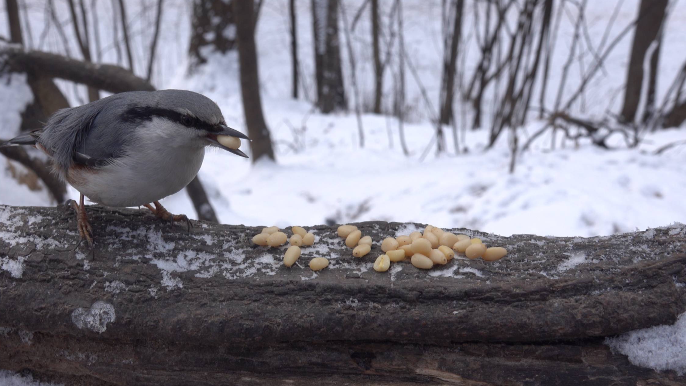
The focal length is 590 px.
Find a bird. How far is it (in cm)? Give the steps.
Position in the image: (130, 148)
Opposite edges: (0, 146), (244, 134)
Size in the image = sqrt((244 - 0)^2 + (146 - 134)^2) = 244 px
Real size ≈ 12.8 cm
Distance from the camera = focal length * real size / size in the image = 590 * 12.8 / 244 = 31.0 cm
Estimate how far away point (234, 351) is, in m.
0.280
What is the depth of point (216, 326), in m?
0.270
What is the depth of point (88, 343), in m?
0.288
